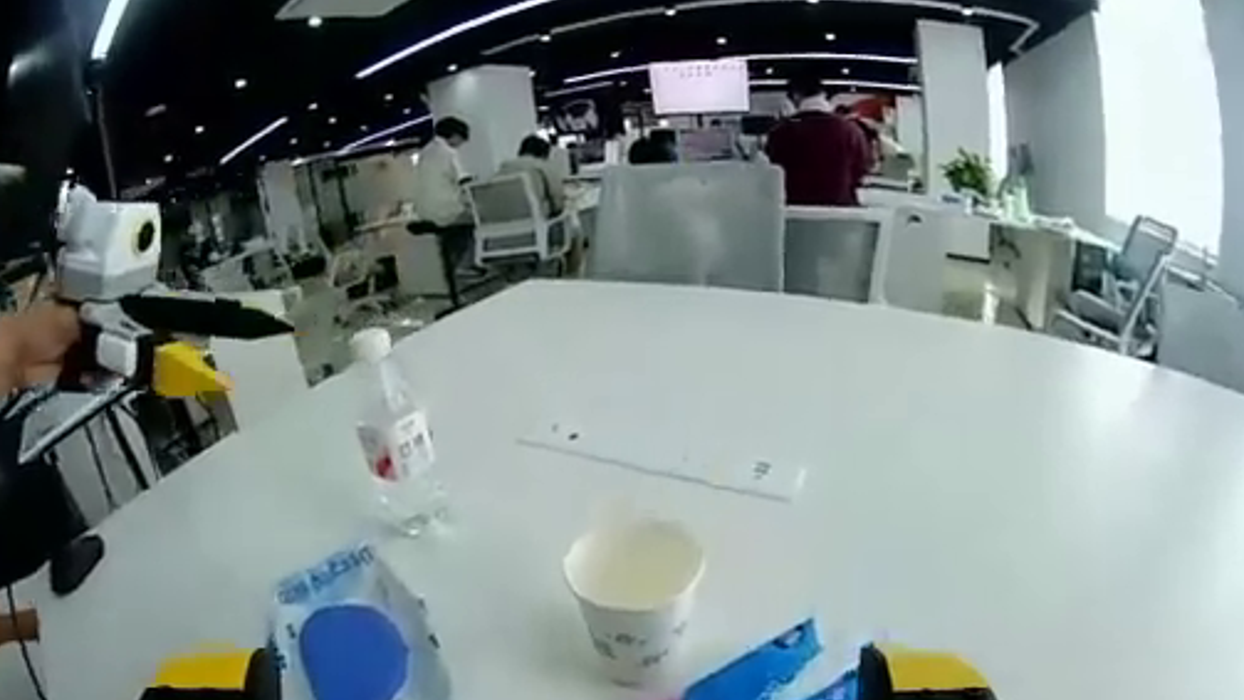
the paper cup near (x=636, y=570)_width: 2.7 inches.
which nearer the bottle near (x=394, y=429) vs the paper cup near (x=636, y=570): The paper cup.
